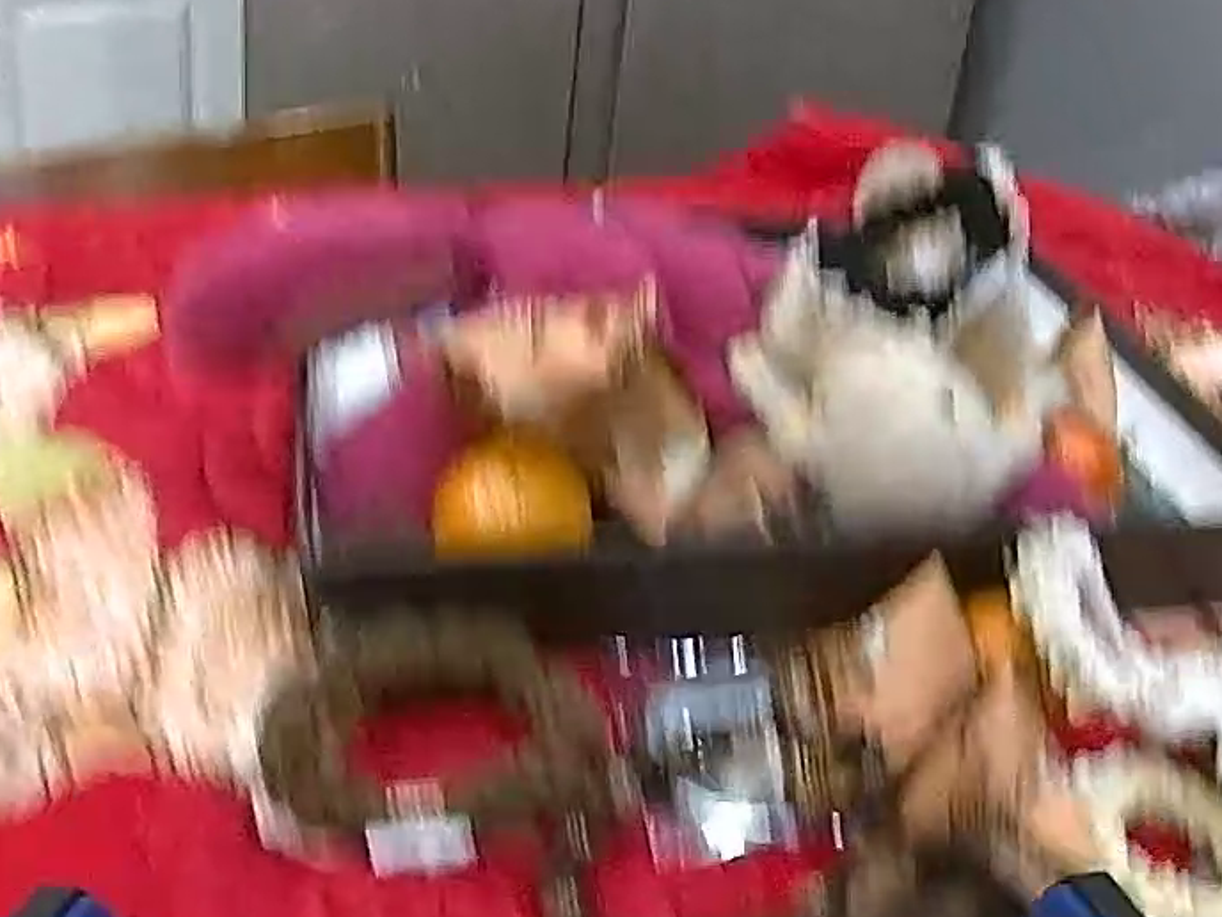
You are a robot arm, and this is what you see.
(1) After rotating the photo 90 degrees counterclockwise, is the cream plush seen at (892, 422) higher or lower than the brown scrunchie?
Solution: higher
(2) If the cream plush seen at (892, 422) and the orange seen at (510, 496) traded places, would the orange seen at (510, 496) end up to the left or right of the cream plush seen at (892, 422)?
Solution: right
